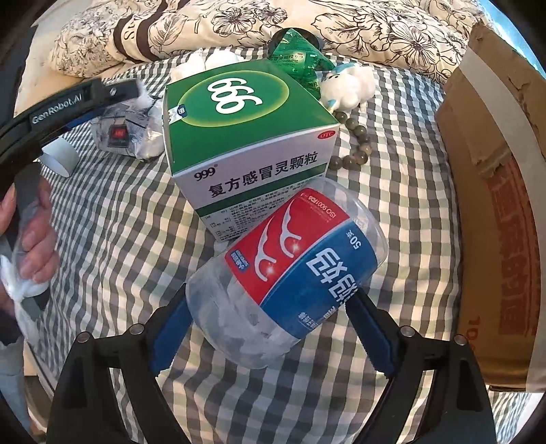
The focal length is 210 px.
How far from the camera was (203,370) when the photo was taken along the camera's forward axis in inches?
4.54

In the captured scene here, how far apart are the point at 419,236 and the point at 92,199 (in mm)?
324

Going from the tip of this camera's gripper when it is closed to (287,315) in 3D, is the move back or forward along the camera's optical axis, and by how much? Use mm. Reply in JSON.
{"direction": "back", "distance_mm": 53}

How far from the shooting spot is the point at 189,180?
0.080 metres

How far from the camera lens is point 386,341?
6.4 centimetres

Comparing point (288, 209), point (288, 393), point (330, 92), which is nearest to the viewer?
point (288, 209)

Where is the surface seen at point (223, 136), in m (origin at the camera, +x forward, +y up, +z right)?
(0.081, 0.039, -0.021)

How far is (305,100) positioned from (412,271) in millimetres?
133

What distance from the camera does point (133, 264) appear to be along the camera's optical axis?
0.142 m

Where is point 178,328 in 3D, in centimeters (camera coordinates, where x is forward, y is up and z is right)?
(8.0, -4.4, -4.2)

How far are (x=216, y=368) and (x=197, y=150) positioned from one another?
131mm

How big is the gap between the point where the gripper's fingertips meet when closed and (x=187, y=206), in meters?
0.092

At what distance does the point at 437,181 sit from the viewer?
14.6cm

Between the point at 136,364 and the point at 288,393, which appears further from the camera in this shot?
the point at 288,393

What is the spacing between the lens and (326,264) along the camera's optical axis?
7.7 centimetres

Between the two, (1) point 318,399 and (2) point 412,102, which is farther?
(2) point 412,102

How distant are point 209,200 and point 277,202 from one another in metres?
0.042

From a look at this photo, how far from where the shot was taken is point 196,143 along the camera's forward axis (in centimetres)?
8.0

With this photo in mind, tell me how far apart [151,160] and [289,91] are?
0.156 metres

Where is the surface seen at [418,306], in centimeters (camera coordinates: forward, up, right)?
(11.8, -5.5, 10.5)

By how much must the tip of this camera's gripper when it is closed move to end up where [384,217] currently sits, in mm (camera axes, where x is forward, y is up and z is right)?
(15, 45, 84)

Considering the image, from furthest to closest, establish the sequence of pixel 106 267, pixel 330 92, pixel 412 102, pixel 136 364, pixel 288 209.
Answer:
1. pixel 412 102
2. pixel 330 92
3. pixel 106 267
4. pixel 288 209
5. pixel 136 364

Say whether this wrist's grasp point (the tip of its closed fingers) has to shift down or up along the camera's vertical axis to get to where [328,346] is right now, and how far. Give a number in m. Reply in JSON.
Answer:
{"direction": "down", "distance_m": 0.039}

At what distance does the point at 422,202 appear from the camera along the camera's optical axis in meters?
0.144

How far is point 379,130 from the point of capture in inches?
6.80

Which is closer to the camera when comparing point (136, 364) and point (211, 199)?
point (136, 364)

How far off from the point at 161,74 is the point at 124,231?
288mm
